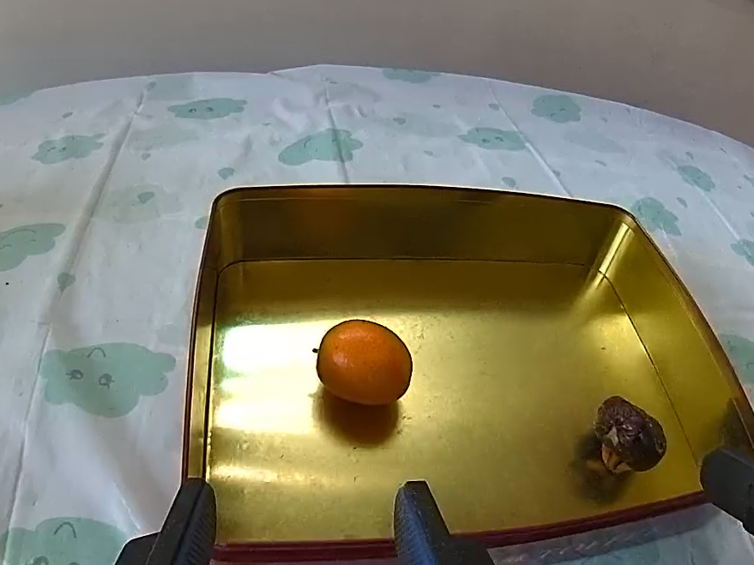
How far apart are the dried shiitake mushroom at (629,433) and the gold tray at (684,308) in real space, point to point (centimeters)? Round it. 8
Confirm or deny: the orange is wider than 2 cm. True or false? true
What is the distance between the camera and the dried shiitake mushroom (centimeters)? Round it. 19
